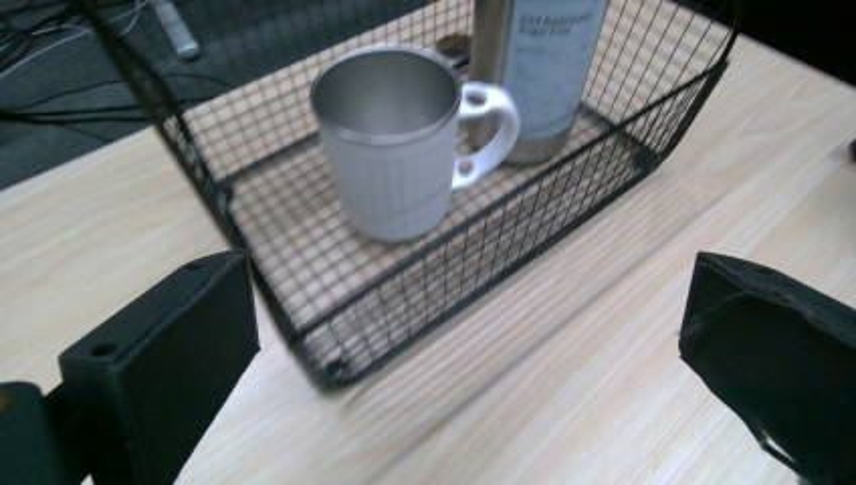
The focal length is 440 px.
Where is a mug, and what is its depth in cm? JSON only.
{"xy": [388, 142], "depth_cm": 23.8}
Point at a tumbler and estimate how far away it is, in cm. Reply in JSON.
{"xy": [544, 69], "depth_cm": 28.5}
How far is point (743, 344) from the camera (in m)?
0.074
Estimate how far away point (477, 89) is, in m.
0.268
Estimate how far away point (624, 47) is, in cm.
46.2
